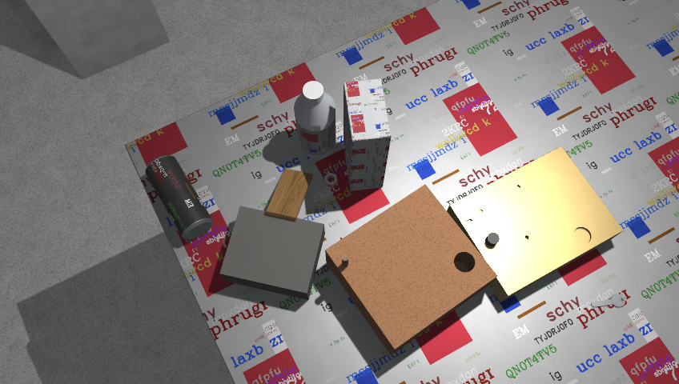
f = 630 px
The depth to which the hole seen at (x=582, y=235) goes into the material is 0.5 cm.
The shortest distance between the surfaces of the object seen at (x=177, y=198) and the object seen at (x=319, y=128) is 18.3 cm.
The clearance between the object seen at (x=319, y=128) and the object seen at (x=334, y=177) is 3.2 cm.
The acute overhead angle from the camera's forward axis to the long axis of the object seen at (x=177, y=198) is 32°.
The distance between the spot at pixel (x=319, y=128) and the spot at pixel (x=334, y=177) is 10.9 cm.
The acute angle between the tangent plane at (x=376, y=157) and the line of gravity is 0°.
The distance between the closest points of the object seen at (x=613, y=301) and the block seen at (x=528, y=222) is 6.5 cm.
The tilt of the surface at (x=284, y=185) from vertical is 61°.
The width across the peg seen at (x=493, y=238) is 1.8 cm.
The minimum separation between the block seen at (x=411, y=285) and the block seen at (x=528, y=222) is 0.5 cm.
